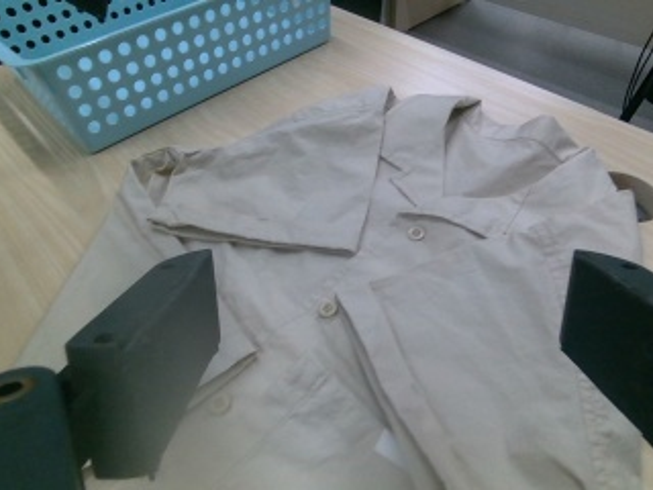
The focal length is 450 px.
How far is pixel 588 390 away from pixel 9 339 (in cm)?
30.9

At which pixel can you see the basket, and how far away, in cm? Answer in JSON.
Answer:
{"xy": [172, 52], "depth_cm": 36.3}

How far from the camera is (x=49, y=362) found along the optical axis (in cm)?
24.7

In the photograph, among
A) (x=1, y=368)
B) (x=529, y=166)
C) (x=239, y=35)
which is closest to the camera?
(x=1, y=368)

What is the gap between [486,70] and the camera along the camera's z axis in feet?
1.338

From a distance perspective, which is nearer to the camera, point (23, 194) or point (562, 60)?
point (23, 194)

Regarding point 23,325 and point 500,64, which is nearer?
point 23,325

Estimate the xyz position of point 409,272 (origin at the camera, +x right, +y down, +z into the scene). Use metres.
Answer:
(0.049, 0.016, 0.258)

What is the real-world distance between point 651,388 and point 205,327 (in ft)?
0.254

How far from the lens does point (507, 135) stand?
1.084ft

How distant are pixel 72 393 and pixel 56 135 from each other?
40.1cm

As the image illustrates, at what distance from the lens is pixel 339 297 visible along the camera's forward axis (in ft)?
0.824

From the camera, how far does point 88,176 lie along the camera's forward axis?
0.352 m

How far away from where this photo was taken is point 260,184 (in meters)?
0.318

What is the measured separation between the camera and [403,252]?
0.882ft

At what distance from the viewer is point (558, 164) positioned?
0.991 ft

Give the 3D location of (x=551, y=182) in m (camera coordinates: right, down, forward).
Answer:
(0.150, -0.041, 0.287)

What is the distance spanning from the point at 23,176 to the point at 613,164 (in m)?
0.449

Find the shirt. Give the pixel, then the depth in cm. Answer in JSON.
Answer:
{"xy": [307, 192], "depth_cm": 30.8}
